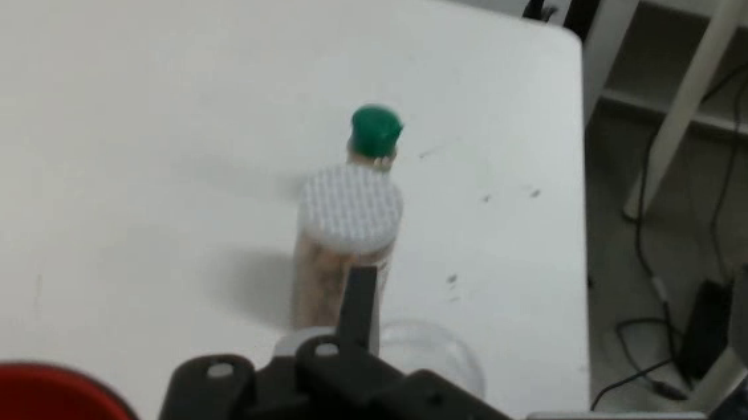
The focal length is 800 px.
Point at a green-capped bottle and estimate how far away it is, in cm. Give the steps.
Position in the image: (375, 133)
Edges: (352, 131), (395, 141)
Size in pixels = √((395 − 352)² + (141 − 131)²) = 44 px
Real size ≈ 3.2 cm
Depth = focal length × real size / size in pixels = 800 × 3.2 / 44 = 58.2 cm
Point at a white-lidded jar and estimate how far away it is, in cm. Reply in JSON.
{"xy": [345, 241], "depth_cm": 47.9}
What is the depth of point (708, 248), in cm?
152.1
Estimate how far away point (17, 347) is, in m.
0.518
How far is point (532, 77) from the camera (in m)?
0.841
